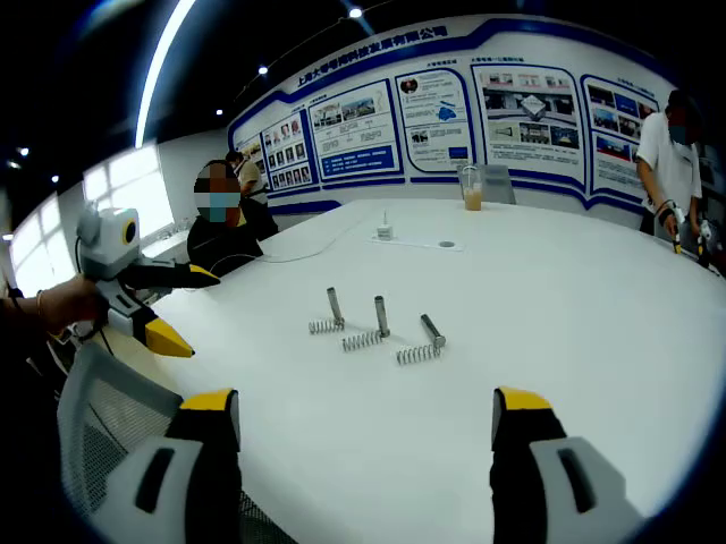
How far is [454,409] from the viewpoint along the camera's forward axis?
19.7 cm

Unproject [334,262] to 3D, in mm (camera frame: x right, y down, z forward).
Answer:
(-79, -42, 561)

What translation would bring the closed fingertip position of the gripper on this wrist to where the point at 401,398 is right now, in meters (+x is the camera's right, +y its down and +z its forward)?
(0.031, 0.060, 0.097)

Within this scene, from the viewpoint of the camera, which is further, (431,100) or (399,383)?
(431,100)

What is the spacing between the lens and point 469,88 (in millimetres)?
1440

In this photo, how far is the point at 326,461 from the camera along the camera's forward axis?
0.17 m

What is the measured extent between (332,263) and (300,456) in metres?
0.44

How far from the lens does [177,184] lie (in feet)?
10.20

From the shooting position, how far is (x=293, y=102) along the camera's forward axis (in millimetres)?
2466

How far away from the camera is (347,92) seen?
205.3 centimetres

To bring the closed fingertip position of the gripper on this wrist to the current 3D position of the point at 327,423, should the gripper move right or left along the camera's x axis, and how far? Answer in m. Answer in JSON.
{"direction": "left", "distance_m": 0.044}

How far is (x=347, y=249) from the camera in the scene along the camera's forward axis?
625 millimetres

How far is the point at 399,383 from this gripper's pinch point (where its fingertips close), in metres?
0.13

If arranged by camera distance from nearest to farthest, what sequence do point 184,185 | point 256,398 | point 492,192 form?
1. point 256,398
2. point 492,192
3. point 184,185

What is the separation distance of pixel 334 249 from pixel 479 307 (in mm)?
423

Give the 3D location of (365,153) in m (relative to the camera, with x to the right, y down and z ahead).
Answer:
(-0.016, -1.410, 2.388)

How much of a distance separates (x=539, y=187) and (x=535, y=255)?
5.791ft

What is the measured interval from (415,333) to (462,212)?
673 millimetres

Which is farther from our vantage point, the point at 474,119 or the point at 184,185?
the point at 184,185

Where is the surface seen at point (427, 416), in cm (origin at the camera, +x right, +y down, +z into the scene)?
(5.7, 13.1, 19.8)

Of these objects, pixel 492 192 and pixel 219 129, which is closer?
pixel 492 192

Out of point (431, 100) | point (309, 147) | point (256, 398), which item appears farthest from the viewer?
point (309, 147)

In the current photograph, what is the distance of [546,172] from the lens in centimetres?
146.5

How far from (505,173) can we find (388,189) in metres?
1.35

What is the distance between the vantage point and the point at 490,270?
420 mm

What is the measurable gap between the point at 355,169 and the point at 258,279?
2.41 m

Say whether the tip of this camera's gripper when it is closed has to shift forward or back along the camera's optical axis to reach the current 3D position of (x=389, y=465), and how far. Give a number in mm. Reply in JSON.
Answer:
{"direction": "forward", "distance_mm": 33}
